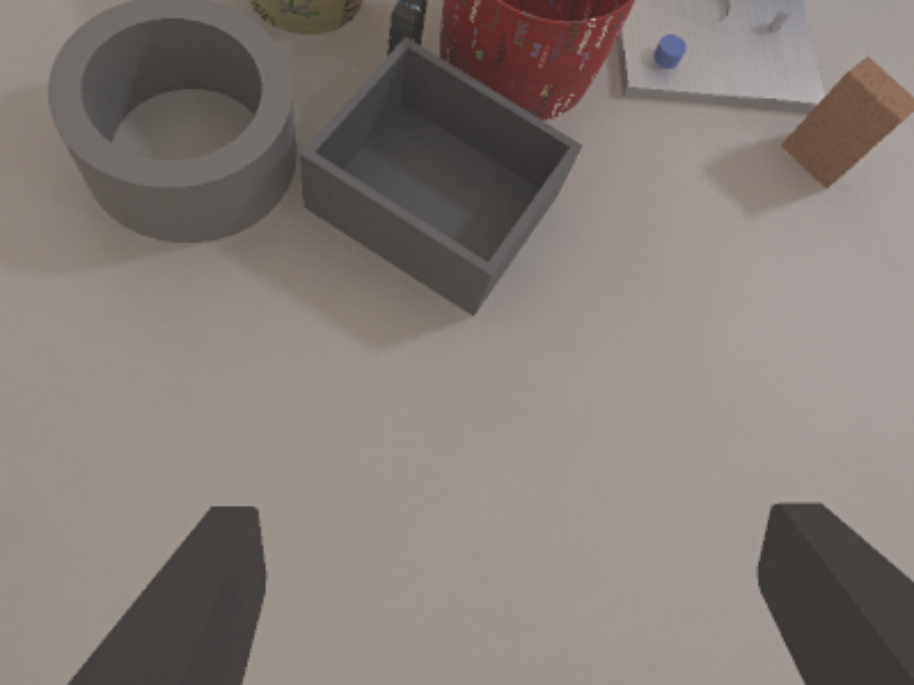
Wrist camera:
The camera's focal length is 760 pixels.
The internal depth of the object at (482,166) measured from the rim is 1.6 in.
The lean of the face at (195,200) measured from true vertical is 0 deg.
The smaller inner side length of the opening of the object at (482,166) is 2.9 in.
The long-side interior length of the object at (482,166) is 3.6 in.
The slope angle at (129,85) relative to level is 90 deg.
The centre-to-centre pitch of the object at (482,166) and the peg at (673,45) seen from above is 6.5 in.
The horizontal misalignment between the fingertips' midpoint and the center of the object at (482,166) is 7.7 in.
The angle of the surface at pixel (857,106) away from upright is 0 deg.
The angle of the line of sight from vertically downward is 23 deg.
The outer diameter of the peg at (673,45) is 0.6 in.
